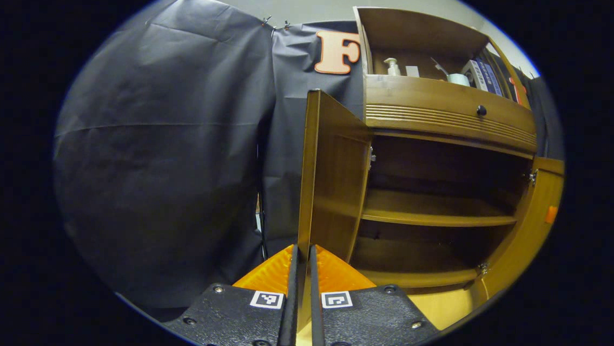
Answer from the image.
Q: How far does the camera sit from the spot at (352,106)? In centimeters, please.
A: 66.8
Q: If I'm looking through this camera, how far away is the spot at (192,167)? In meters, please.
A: 0.382
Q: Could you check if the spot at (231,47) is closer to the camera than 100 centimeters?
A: yes
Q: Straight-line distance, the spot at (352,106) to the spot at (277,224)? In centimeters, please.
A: 67.7
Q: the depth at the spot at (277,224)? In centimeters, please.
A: 74.3
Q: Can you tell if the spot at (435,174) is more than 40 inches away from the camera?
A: no
